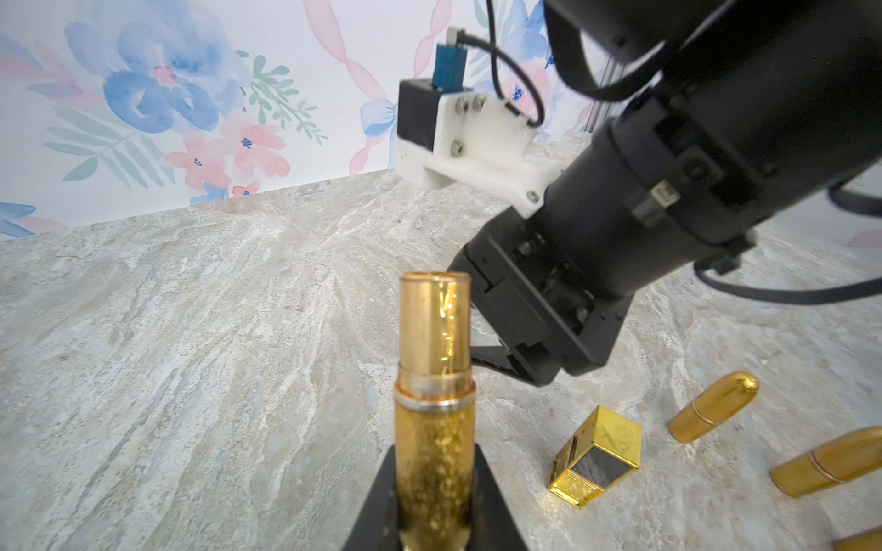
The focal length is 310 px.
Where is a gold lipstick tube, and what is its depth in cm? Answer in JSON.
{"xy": [424, 429], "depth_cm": 6.5}
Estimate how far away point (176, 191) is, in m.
0.429
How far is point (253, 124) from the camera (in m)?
0.429
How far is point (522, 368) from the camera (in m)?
0.149
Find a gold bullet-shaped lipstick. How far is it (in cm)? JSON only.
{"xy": [730, 393], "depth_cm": 20.0}
